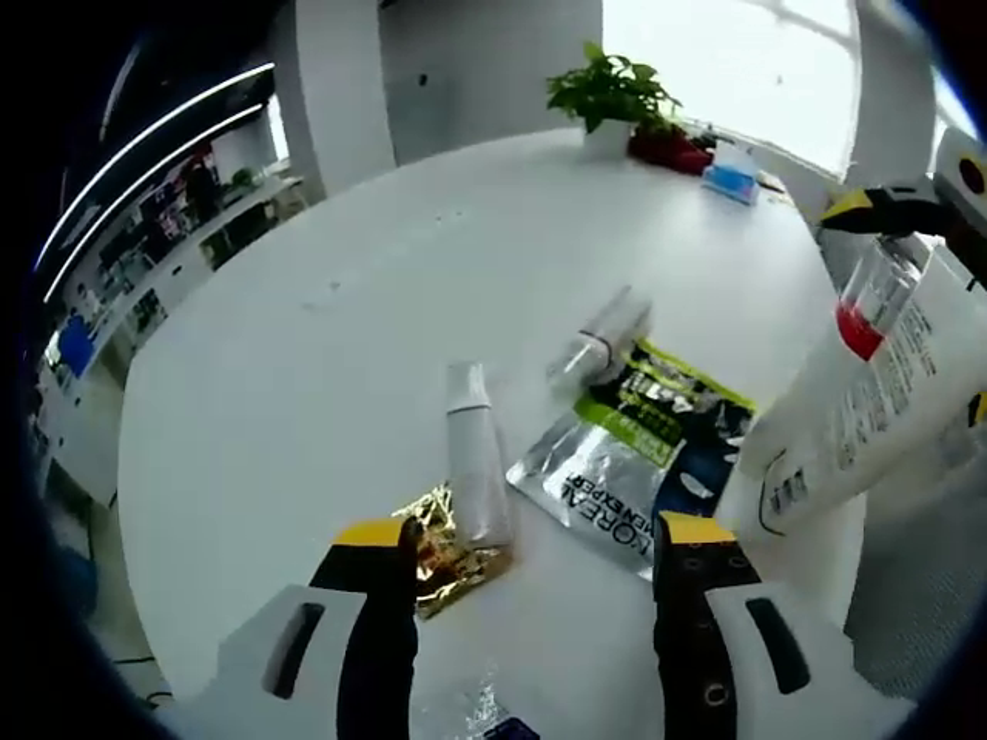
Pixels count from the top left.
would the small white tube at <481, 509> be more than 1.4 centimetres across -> yes
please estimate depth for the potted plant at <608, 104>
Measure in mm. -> Maybe 593 millimetres.
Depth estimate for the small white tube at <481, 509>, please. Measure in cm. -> It's about 14.9 centimetres away.
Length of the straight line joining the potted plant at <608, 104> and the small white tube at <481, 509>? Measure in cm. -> About 91.9 centimetres.
